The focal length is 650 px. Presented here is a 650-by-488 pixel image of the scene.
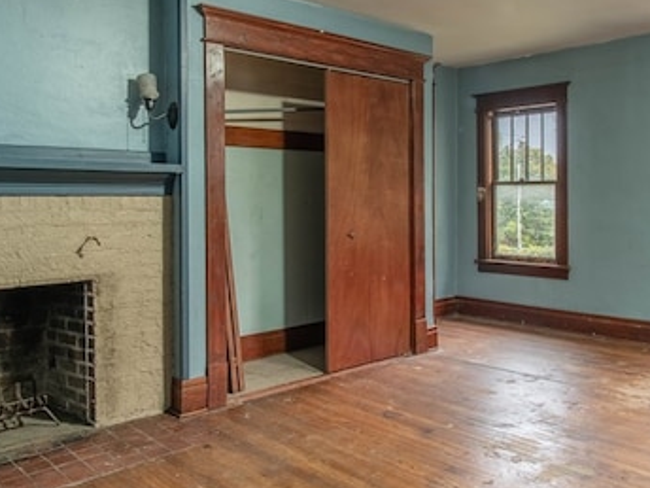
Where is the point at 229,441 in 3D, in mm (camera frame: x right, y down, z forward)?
(-476, 1025, 3586)

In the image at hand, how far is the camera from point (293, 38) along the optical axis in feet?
14.5

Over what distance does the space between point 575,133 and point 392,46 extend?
79.7 inches

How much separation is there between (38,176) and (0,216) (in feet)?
0.86

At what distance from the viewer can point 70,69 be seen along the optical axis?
150 inches

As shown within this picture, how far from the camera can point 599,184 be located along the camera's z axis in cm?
557

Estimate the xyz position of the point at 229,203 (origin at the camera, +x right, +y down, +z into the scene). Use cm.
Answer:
(-71, -32, 513)

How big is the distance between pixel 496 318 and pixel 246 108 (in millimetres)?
3276

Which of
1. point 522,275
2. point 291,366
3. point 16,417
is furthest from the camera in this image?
point 522,275

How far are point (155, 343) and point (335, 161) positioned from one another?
5.63ft

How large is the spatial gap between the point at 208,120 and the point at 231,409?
1.77 m

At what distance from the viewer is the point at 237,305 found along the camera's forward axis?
4.94 m

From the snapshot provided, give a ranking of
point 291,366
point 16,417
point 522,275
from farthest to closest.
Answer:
1. point 522,275
2. point 291,366
3. point 16,417

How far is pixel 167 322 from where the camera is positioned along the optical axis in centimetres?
413

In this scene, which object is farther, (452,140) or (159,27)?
(452,140)

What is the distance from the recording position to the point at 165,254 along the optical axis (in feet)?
13.5

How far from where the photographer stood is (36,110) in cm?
372

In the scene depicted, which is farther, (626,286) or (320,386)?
(626,286)

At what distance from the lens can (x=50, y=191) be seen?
12.2ft

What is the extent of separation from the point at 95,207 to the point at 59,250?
0.30 metres

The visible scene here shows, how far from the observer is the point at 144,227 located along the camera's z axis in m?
4.03

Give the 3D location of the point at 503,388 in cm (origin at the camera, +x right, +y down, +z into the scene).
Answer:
(119, 96, 423)

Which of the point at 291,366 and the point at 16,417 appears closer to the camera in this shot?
the point at 16,417
